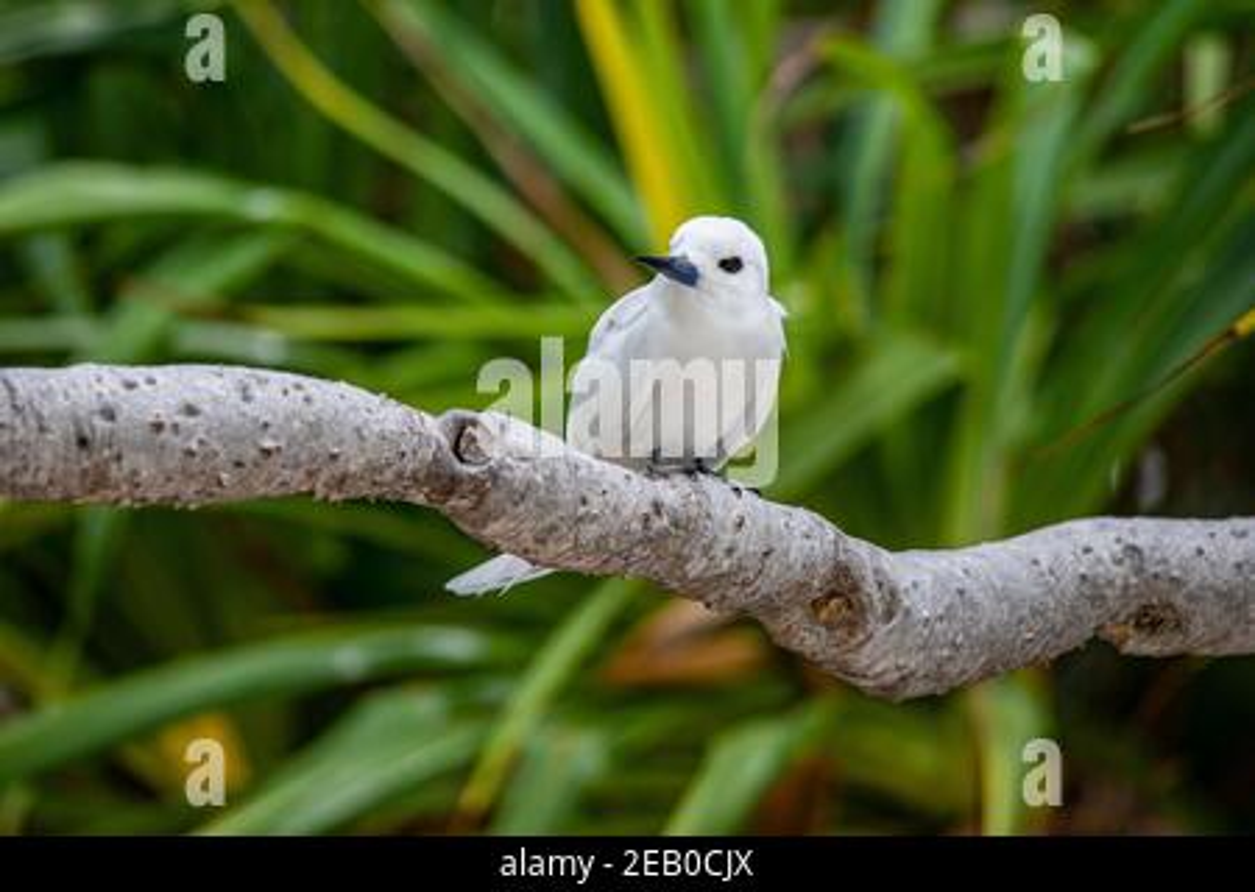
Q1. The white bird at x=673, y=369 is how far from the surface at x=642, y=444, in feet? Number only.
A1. 0.2

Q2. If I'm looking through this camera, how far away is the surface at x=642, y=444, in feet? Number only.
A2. 5.7

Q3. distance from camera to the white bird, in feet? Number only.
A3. 5.5

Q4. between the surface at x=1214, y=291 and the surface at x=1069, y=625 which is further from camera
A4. surface at x=1214, y=291

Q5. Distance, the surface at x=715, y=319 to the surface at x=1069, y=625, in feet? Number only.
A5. 0.8

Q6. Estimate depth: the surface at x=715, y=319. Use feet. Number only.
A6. 5.4

